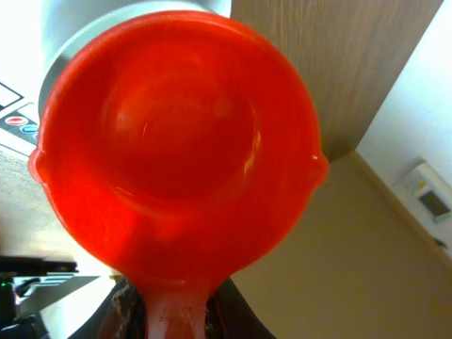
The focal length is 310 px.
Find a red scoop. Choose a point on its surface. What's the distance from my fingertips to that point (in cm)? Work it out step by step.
Where the fingertips would meet: at (179, 278), depth ≈ 9.5 cm
Red scoop: at (178, 165), depth ≈ 8.8 cm
Ahead = object depth - fingertip depth = 8.8 - 9.5 = -0.7 cm
Right of the fingertips ≈ 0.0 cm
Down from the fingertips ≈ -3.5 cm
Straight-line distance = sqrt(ahead^2 + right^2 + down^2) = sqrt((-0.7)^2 + 0.0^2 + (-3.5)^2) = 3.6 cm
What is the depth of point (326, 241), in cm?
76.2
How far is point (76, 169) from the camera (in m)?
0.078
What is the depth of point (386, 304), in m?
0.694
